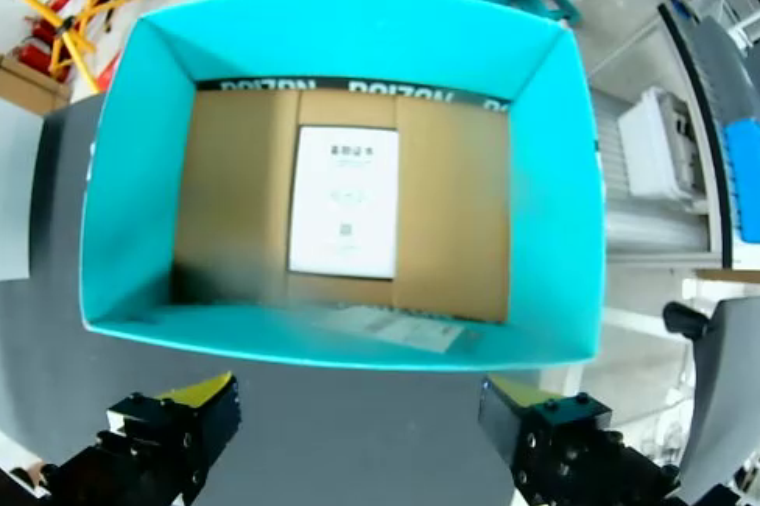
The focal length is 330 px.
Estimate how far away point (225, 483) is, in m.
0.346
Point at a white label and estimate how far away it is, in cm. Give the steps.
Position in the image: (344, 203)
Edge pixels: (341, 276), (347, 128)
Span in the image = sqrt((347 - 341)**2 + (276 - 128)**2) = 148 px
Actual span ~ 16.3 cm
Distance from the camera = focal length * actual span / span in the image = 330 * 16.3 / 148 = 36.3 cm
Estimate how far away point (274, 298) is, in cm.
34.4
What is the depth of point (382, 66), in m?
0.295
